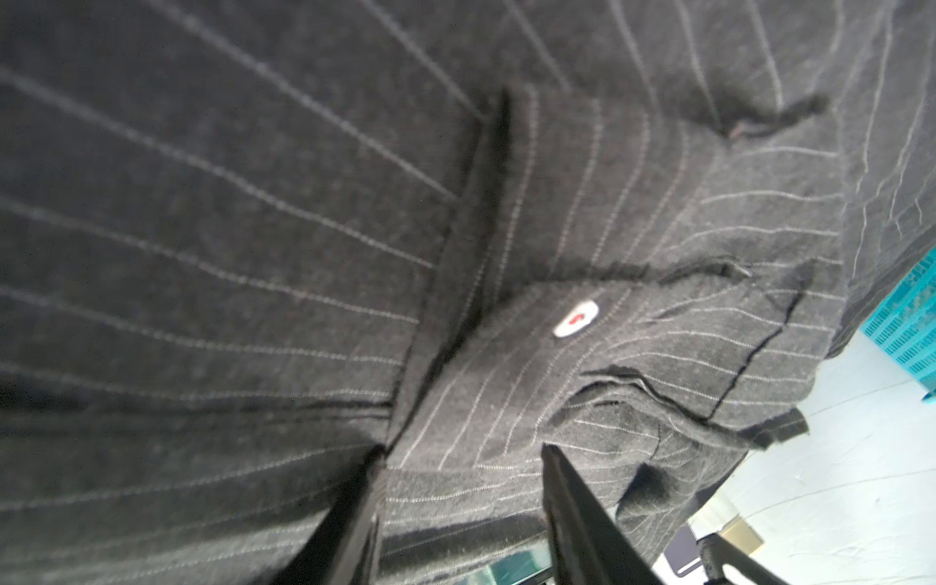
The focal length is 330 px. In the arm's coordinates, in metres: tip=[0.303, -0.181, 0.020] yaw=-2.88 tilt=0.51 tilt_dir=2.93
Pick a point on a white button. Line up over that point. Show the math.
White button: at (583, 313)
Spot straight below the gripper: (453, 457)
Error right in the picture ~ 0.035 m
Error up in the picture ~ 0.042 m
Picture right, in the arm's axes = (cos(yaw), sin(yaw)) = (cos(-2.88), sin(-2.88)) = (-0.966, -0.259)
Picture up, in the arm's axes = (-sin(yaw), cos(yaw)) = (0.259, -0.966)
Move = error right * picture right + error up * picture up = 0.035 * (-0.966, -0.259) + 0.042 * (0.259, -0.966) = (-0.023, -0.050) m
Goal = tip + move = (0.303, -0.181) + (-0.023, -0.050) = (0.280, -0.231) m
Length of the move = sqrt((-0.023)**2 + (-0.050)**2) = 0.055 m
Lined up already (within 0.02 m)? 0.055 >= 0.02, so no
